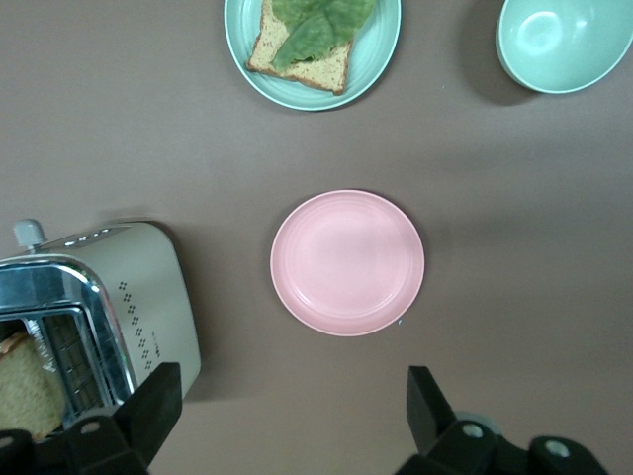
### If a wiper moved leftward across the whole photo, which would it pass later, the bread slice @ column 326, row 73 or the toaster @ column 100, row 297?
the toaster

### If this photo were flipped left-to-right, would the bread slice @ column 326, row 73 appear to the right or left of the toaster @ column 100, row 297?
left

